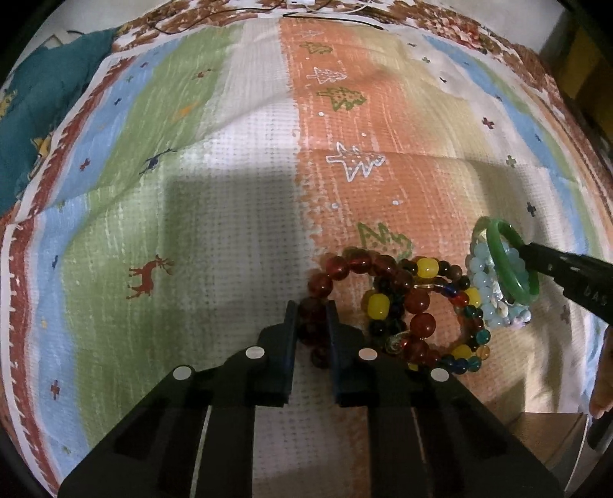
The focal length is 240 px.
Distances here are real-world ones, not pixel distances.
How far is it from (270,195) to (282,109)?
0.073 meters

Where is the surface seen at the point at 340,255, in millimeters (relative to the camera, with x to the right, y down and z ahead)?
(17, 1, 131)

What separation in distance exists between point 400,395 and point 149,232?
0.156m

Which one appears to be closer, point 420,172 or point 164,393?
point 164,393

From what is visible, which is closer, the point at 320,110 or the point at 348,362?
the point at 348,362

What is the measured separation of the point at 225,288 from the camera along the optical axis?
119mm

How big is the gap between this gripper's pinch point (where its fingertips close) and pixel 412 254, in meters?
0.071

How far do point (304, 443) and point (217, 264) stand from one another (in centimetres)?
10.7

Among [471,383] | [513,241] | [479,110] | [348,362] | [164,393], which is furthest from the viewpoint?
[479,110]

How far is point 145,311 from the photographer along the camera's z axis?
110 mm

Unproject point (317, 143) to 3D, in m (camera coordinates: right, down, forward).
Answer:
(0.005, -0.078, 0.156)

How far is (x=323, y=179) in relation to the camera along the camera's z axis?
147mm

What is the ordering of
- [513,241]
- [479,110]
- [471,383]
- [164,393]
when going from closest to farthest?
[164,393] < [471,383] < [513,241] < [479,110]

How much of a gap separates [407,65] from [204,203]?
322mm

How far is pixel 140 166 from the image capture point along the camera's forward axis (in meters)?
0.140

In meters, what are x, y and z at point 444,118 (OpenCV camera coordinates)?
(0.135, -0.136, 0.182)

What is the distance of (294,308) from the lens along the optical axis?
0.360 feet

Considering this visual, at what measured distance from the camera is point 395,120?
17.5cm

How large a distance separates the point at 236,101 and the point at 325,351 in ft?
0.670

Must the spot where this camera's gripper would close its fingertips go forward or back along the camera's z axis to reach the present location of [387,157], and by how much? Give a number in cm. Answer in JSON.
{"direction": "forward", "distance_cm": 2.7}

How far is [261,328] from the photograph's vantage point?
0.114m

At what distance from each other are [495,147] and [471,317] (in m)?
0.198

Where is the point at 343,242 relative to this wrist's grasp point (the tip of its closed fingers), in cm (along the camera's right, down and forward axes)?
(1.9, -4.1, 0.3)

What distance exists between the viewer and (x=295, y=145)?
15.4 centimetres

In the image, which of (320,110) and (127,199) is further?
(320,110)

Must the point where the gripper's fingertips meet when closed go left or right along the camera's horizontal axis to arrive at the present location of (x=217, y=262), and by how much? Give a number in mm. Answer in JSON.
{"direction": "left", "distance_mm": 52}

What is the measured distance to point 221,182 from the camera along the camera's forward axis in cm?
14.0
